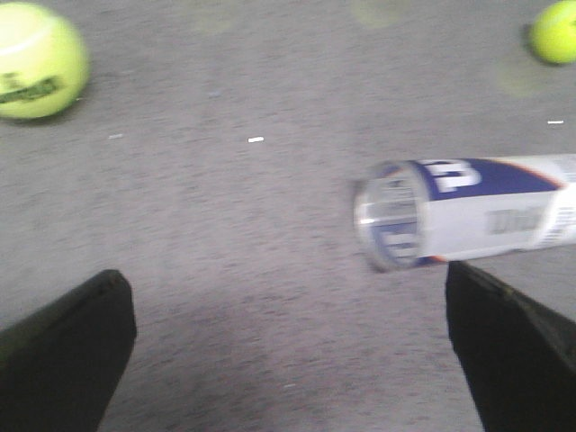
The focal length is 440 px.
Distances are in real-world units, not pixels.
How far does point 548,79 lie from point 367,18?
0.750 feet

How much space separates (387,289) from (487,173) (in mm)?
106

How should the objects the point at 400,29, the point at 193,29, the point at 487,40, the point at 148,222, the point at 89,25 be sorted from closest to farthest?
the point at 148,222
the point at 89,25
the point at 193,29
the point at 400,29
the point at 487,40

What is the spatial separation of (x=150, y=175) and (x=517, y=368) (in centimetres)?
27.2

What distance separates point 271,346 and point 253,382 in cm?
2.4

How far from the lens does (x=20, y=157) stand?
0.286m

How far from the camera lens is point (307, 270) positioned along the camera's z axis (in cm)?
30.9

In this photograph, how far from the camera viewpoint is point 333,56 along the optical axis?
0.427 metres

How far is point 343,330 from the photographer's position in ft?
0.972

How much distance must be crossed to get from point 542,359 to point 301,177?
0.281 metres

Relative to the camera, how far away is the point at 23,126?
29.7 cm

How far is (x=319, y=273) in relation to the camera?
311 mm

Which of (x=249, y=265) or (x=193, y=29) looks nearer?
(x=249, y=265)

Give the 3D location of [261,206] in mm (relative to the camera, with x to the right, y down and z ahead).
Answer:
(-20, 8, 322)

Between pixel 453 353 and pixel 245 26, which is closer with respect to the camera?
pixel 453 353

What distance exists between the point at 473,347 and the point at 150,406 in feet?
0.672

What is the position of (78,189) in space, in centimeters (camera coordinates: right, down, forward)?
(-13.6, -0.4, 28.7)

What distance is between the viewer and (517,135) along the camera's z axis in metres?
0.452

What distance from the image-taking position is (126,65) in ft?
1.139

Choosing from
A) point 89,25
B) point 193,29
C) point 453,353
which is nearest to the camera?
point 453,353

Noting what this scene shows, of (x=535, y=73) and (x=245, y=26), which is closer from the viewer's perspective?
(x=245, y=26)

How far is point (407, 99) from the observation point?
1.408 ft

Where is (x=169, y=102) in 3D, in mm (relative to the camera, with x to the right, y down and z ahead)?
(-92, -73, 342)
